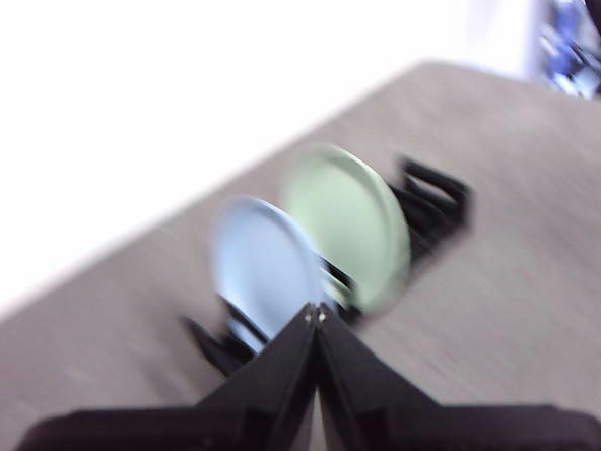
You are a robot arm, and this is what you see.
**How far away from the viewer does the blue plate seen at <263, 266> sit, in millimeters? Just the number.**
559

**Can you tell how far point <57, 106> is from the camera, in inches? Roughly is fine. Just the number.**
26

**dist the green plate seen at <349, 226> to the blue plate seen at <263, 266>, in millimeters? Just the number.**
121

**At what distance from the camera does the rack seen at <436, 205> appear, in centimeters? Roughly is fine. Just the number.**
66

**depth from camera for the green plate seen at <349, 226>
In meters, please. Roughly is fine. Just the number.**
0.59

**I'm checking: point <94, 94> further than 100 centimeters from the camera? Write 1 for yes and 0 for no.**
0

